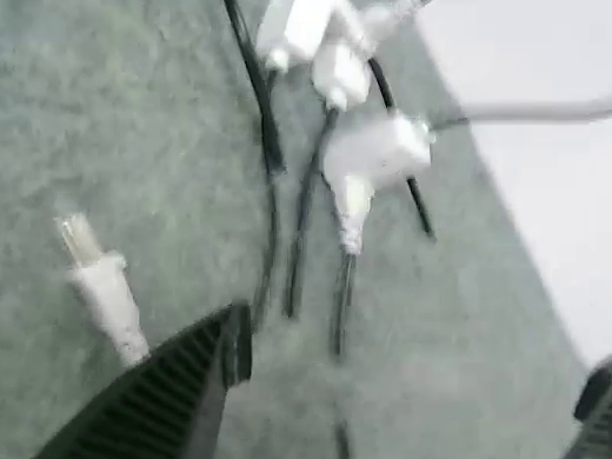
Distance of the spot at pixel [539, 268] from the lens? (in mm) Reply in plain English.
The z-distance from the camera to the spot at pixel [539, 268] is 499 millimeters.
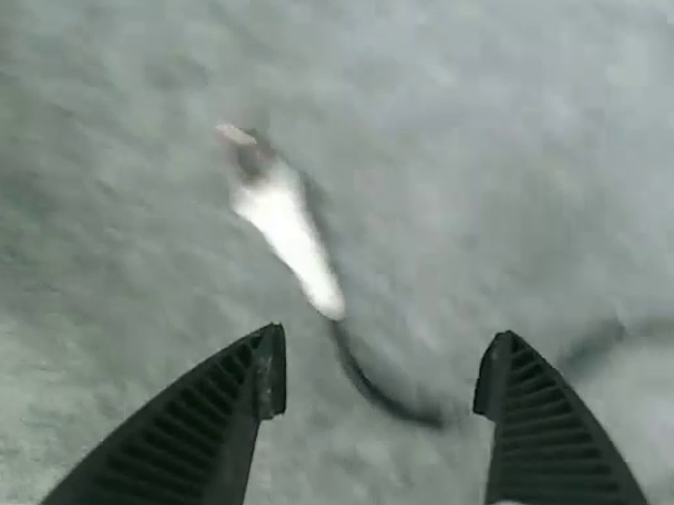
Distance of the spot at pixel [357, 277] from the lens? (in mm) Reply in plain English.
The z-distance from the camera to the spot at pixel [357, 277] is 184 millimeters.
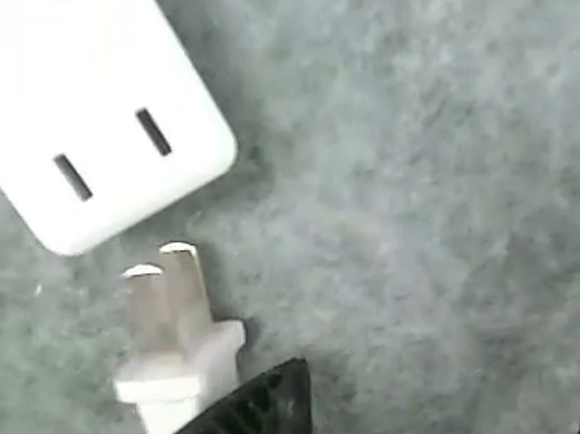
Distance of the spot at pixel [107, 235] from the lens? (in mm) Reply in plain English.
The z-distance from the camera to the spot at pixel [107, 235] is 100 millimeters.
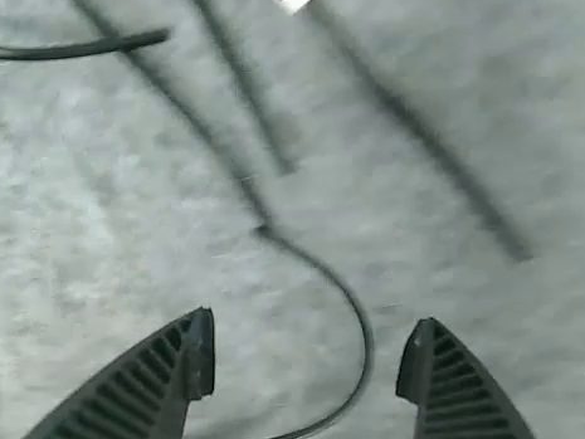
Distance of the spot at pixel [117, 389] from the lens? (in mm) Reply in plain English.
The z-distance from the camera to the spot at pixel [117, 389] is 97 millimeters.
